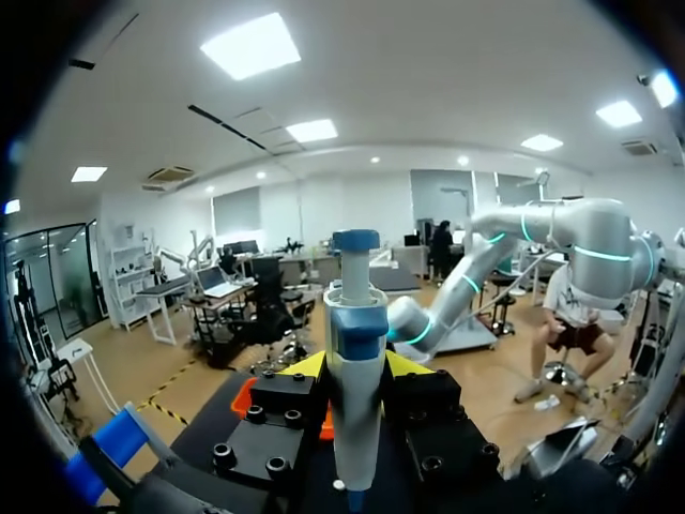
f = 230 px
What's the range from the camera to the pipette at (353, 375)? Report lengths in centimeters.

8

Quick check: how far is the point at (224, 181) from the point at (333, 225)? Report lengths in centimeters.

268

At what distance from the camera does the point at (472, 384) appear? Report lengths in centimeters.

150

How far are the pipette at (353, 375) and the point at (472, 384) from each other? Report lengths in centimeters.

194

